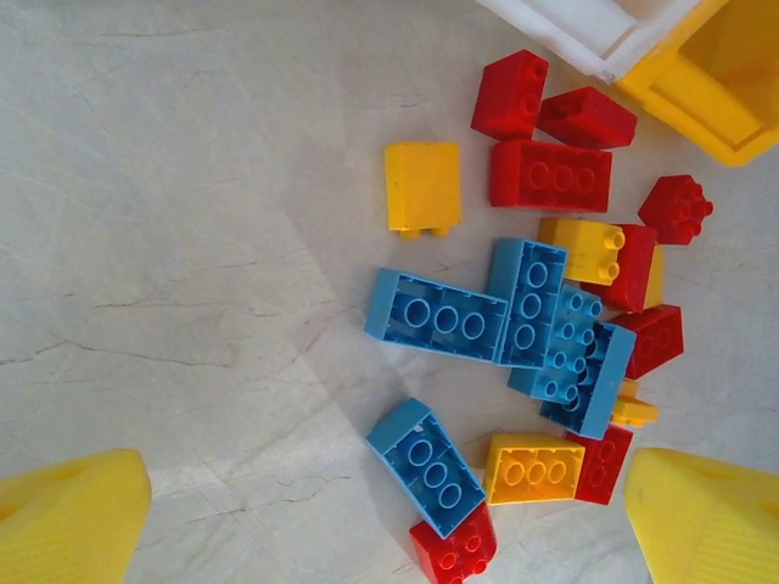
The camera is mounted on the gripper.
If a person has spotted the bigger blue lego at (x=412, y=443), is looking rightward in the picture the right advice for finding the small blue lego at (x=586, y=416)?
Answer: yes
If this camera image were flipped horizontally once, which side of the bigger blue lego at (x=412, y=443) would the small blue lego at (x=586, y=416) be on: right or left?
Answer: left
